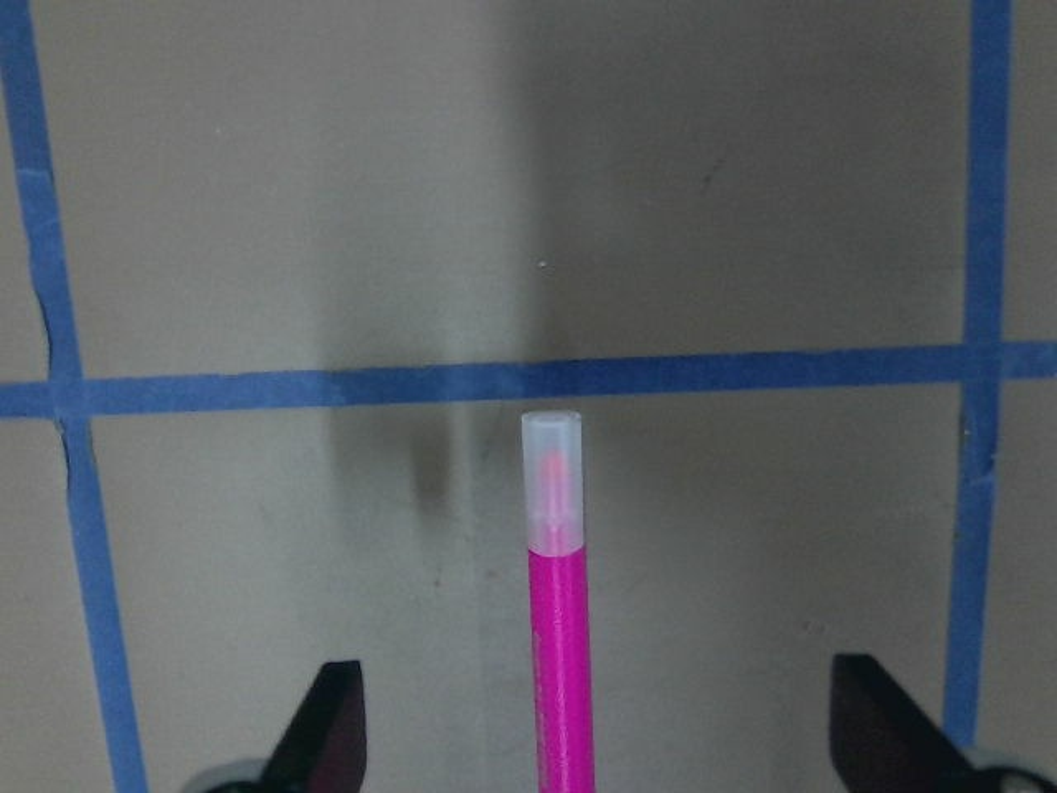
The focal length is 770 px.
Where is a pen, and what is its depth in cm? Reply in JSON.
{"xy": [549, 436], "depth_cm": 19.6}
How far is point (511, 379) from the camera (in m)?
0.202
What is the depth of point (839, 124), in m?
0.189
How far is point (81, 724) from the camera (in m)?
0.221
